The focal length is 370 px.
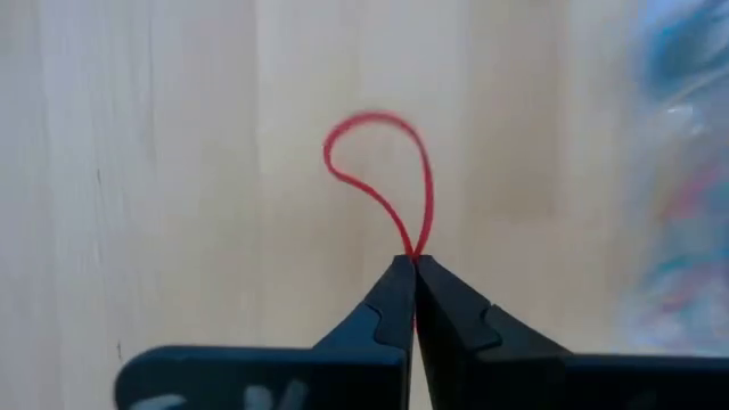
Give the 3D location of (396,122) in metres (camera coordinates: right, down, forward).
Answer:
(0.013, -0.038, 0.162)

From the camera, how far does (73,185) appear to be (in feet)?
0.52

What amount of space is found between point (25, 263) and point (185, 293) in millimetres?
71

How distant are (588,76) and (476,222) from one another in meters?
0.08

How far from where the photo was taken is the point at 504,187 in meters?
0.17

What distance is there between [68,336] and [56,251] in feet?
0.13

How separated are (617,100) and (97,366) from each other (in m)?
0.26

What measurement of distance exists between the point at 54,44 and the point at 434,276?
0.607 feet

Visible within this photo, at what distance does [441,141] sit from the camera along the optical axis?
16.4 cm

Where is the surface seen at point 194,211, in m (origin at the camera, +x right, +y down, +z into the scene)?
(-0.077, 0.001, 0.162)

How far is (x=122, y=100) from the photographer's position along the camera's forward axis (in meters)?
0.16

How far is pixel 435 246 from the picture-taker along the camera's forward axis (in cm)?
16.6

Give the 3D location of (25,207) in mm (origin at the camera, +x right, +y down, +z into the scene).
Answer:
(-150, -1, 160)

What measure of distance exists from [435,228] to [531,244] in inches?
1.76

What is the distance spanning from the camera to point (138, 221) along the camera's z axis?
0.530ft

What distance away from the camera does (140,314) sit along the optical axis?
16.4 cm

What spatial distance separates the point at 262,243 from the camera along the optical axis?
164 mm

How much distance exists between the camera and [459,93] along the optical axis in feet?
0.53
